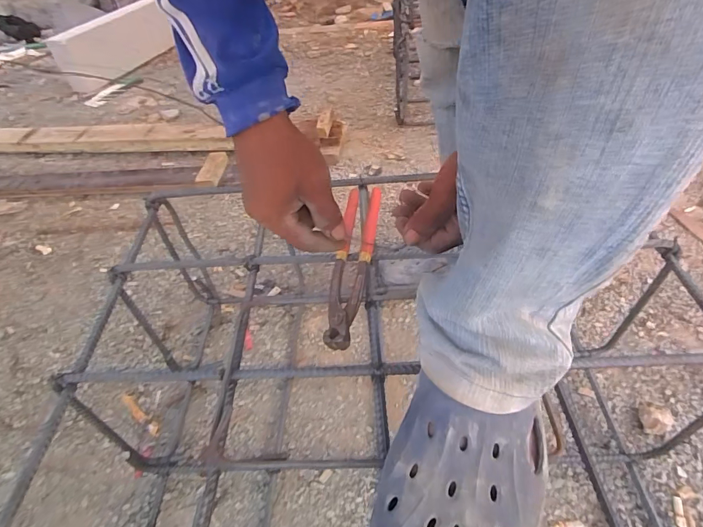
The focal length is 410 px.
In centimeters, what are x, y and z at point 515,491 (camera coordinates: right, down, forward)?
(11.1, 15.5, 27.7)

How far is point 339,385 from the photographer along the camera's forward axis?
0.690 meters

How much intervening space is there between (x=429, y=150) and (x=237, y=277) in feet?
2.232

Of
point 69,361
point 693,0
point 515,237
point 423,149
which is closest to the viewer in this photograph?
point 693,0

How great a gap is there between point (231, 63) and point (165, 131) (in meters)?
1.152

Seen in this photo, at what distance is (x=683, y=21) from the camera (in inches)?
4.74

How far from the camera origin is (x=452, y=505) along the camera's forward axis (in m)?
0.270

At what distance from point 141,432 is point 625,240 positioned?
28.35 inches

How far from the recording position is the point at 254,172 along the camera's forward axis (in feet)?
1.077

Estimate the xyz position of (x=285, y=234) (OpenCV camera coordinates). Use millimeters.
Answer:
(-55, -24, 340)

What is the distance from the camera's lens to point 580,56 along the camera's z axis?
0.135 m

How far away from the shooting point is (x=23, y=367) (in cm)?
77.3

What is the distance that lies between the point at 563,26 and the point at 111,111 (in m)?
1.909

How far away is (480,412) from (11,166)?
171.3 cm

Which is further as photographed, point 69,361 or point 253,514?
point 69,361

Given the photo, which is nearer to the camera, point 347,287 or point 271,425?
point 271,425

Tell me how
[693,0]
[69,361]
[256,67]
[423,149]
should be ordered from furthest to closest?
[423,149]
[69,361]
[256,67]
[693,0]

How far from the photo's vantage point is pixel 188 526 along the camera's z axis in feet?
1.838

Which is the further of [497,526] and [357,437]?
[357,437]

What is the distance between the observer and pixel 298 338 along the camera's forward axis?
2.510 ft

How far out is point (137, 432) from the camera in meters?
0.663

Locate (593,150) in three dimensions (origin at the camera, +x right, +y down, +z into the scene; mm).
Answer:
(90, -42, 152)

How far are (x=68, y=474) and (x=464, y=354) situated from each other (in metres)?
0.656
